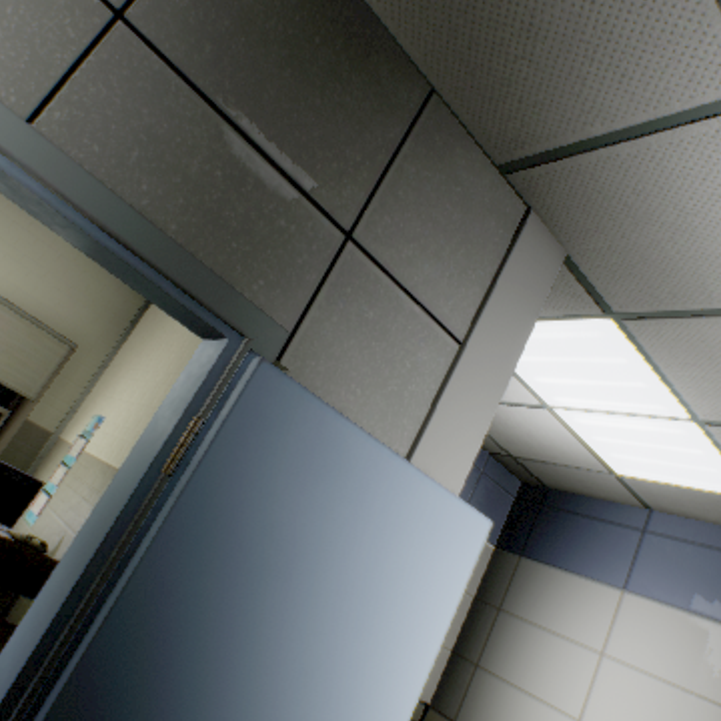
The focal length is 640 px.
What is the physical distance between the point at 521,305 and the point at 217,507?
5.00ft

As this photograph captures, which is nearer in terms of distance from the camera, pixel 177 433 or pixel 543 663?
pixel 177 433

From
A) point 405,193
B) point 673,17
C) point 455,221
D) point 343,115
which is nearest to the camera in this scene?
point 673,17

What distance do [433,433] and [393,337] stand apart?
1.29 feet

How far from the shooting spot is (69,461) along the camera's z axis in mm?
5315

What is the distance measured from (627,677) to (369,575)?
3.57 m

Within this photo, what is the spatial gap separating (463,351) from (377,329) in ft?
1.33

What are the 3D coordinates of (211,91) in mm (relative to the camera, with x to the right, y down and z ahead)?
(-441, -792, 1864)

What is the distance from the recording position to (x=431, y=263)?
7.87 ft

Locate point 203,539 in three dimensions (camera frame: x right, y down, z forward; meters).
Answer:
(-0.43, 0.49, 1.76)

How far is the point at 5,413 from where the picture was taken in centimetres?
606

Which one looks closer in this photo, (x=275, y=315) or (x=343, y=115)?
(x=275, y=315)

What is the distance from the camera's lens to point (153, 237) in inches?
68.5

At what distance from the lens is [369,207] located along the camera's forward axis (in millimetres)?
2219

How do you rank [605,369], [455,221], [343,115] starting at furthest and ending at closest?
[605,369] → [455,221] → [343,115]

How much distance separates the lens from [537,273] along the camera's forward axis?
2.72 m

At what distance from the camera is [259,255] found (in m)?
1.97

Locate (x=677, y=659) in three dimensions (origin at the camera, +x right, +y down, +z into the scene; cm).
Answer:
(218, 206, 449)

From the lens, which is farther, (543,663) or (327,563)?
(543,663)

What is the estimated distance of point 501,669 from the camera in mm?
5316

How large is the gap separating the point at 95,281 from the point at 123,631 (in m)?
5.43

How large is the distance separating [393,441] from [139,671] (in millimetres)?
1077

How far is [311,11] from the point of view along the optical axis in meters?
2.06
